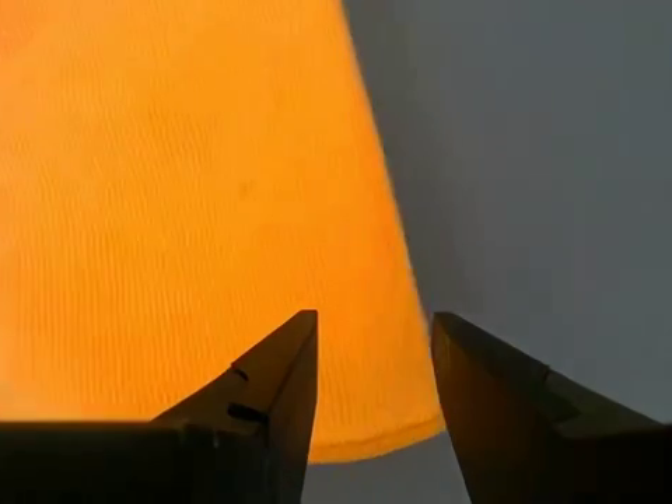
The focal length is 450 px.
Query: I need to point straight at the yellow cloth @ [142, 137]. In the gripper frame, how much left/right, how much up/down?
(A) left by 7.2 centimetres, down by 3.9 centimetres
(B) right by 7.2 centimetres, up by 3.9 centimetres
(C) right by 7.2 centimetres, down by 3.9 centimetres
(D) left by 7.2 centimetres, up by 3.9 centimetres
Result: D
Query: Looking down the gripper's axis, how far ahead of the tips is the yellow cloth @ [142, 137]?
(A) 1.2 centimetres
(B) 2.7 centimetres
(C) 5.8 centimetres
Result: C
